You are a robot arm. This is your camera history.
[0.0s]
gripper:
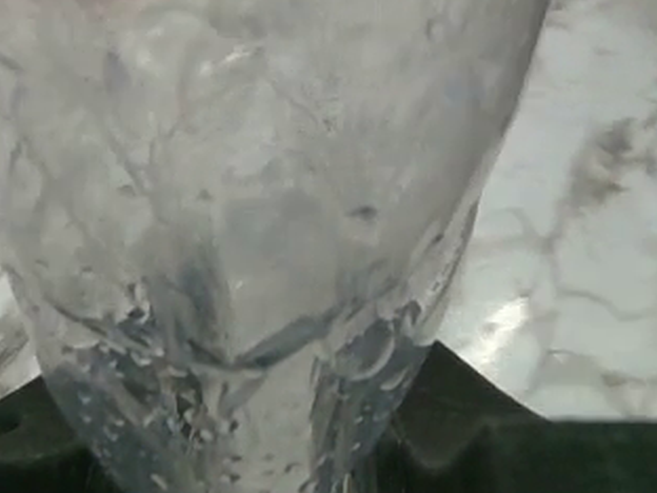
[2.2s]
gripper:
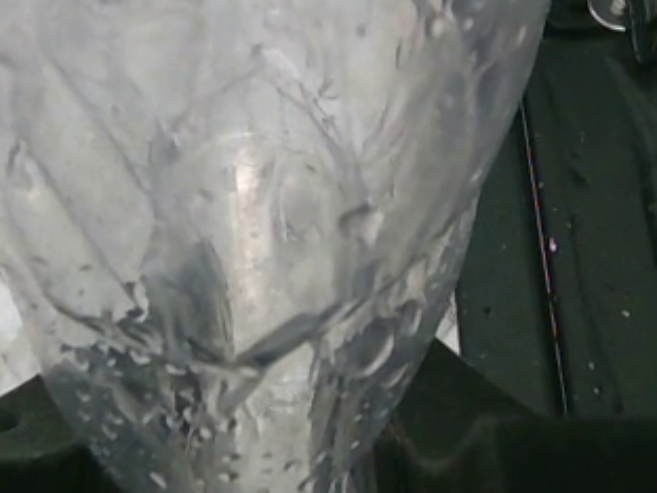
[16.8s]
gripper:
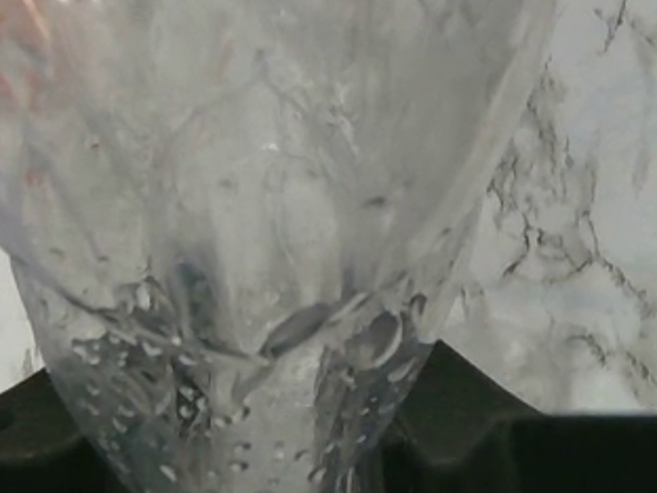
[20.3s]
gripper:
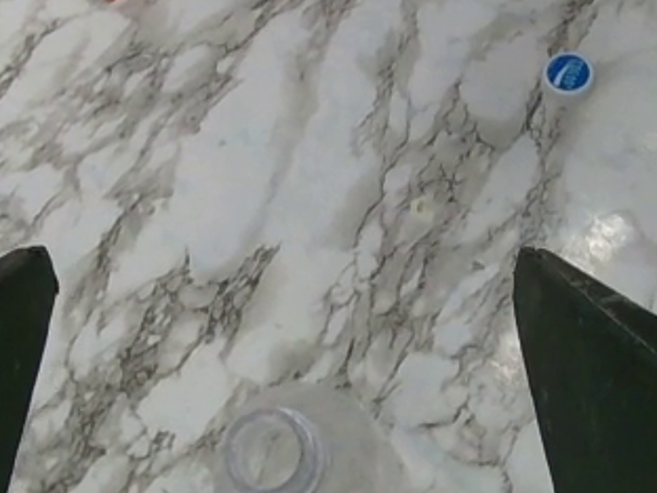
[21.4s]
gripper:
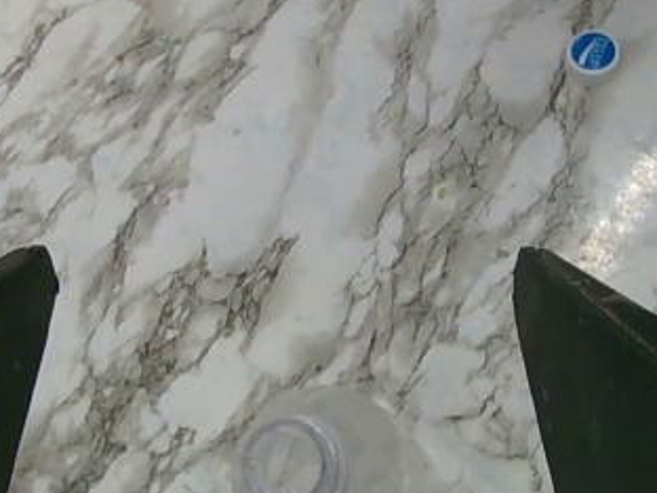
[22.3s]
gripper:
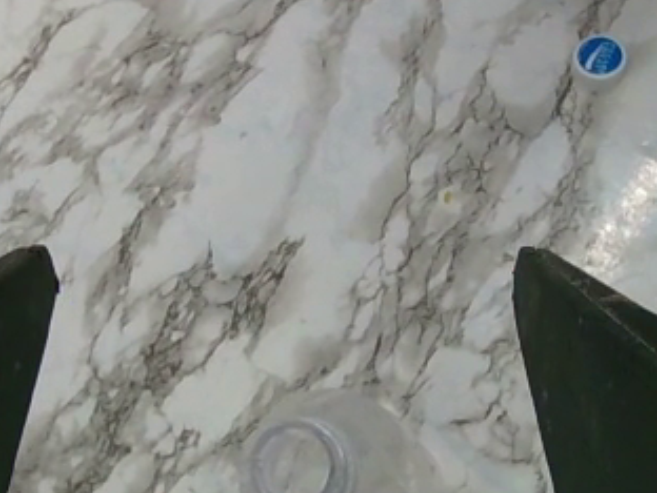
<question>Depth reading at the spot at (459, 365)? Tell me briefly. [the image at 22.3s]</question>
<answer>The spot at (459, 365) sits about 44.6 cm away.</answer>
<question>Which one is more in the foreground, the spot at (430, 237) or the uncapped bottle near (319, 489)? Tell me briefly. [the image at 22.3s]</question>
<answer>the uncapped bottle near (319, 489)</answer>
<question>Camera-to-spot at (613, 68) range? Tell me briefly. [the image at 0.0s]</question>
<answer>61.0 cm, roughly.</answer>
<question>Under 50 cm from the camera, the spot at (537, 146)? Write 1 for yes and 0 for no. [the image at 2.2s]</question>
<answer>1</answer>
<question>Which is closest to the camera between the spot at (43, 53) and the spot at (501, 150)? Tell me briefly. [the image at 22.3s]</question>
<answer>Closer: the spot at (501, 150)</answer>
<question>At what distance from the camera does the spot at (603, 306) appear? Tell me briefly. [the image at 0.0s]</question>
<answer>It's about 50.0 cm away.</answer>
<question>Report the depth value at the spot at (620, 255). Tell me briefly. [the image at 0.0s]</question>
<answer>Approximately 52.0 cm.</answer>
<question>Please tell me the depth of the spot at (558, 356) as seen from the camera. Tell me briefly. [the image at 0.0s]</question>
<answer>Somewhere near 48.3 cm.</answer>
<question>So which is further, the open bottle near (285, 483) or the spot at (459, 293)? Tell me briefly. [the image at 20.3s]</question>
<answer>The spot at (459, 293) is more distant.</answer>
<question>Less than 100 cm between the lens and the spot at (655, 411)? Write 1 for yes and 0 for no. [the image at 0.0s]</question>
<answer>1</answer>
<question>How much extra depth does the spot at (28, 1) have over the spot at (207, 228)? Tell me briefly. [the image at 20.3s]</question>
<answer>About 9.1 cm.</answer>
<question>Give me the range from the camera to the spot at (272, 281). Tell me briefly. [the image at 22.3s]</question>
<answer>About 48.4 cm.</answer>
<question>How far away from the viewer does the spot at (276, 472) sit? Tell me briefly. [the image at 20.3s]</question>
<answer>25.4 cm.</answer>
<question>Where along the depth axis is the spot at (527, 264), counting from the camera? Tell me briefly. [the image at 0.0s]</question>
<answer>Depth: 51.6 cm.</answer>
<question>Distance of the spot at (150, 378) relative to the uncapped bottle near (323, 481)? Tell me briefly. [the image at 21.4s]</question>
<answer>They're about 25.6 cm apart.</answer>
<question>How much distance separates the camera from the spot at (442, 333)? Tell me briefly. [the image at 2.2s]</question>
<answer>31.9 cm from the camera.</answer>
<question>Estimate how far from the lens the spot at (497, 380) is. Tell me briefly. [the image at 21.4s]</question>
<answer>Looks like 43.9 cm.</answer>
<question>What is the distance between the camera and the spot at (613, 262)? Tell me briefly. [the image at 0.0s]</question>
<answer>That's 51.7 cm.</answer>
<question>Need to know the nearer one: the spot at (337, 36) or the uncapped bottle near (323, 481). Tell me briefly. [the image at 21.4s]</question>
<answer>The uncapped bottle near (323, 481) is in front.</answer>
